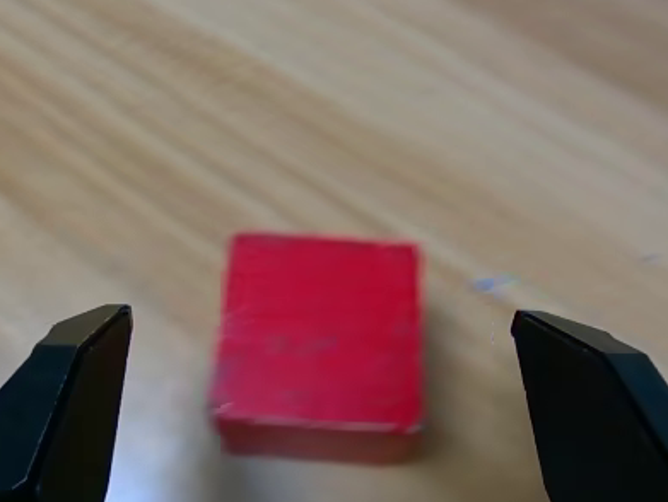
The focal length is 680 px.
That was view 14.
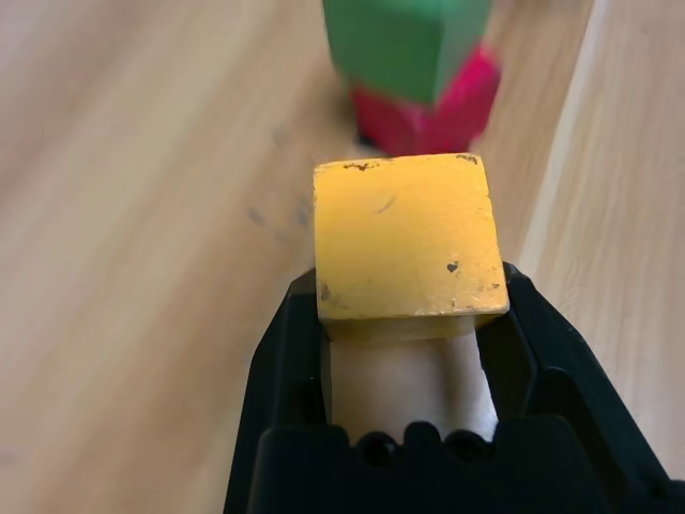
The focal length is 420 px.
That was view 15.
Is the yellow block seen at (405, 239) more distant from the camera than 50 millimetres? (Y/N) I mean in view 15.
Y.

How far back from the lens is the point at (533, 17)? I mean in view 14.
209 millimetres.

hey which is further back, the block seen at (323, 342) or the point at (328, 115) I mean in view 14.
The point at (328, 115).

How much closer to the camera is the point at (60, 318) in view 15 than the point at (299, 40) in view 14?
51 millimetres.

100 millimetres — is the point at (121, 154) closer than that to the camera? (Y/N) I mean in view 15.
N.

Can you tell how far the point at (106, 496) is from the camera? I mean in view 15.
131 millimetres.

